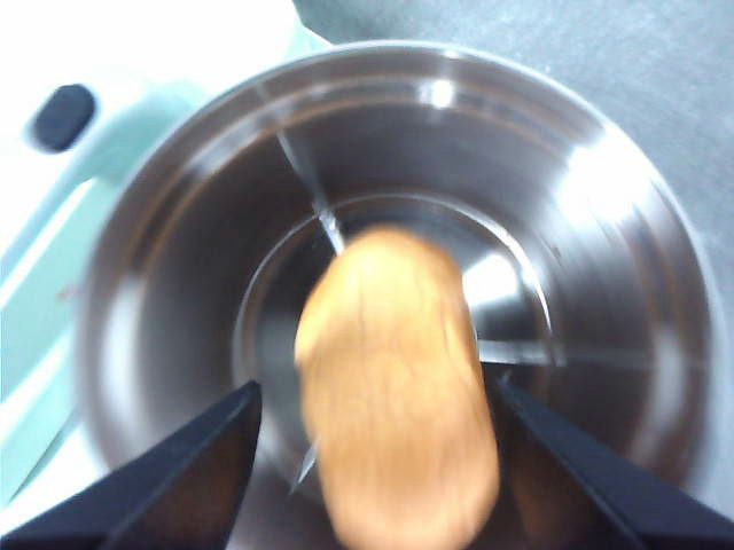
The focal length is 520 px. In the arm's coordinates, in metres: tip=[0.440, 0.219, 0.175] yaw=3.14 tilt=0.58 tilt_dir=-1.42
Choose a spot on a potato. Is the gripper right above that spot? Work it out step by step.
Potato: pixel (398, 421)
Going straight down, the gripper lands at: (381, 397)
Error right in the image ≈ 0.004 m
Error up in the image ≈ -0.005 m
Image right, in the arm's axes = (cos(yaw), sin(yaw)) = (cos(3.14), sin(3.14)) = (-1.000, 0.002)
Image up, in the arm's axes = (-sin(yaw), cos(yaw)) = (-0.002, -1.000)
Move = error right × image right + error up × image up = 0.004 × (-1.000, 0.002) + (-0.005) × (-0.002, -1.000) = (-0.004, 0.005) m
Goal = tip + move = (0.440, 0.219) + (-0.004, 0.005) = (0.436, 0.224) m
Distance to move = √((-0.004)² + 0.005²) = 0.006 m
Lined up (within 0.02 m)? 0.006 < 0.02, so yes
